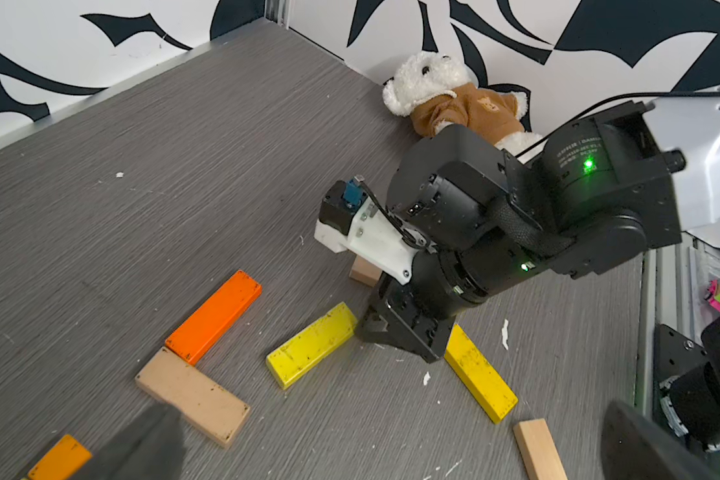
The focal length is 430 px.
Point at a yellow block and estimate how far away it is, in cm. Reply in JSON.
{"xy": [331, 330], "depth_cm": 42.2}
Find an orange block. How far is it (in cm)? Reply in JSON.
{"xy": [206, 324], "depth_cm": 38.9}
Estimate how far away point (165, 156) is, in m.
0.522
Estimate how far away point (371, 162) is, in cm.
61.7
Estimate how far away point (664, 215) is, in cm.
23.8
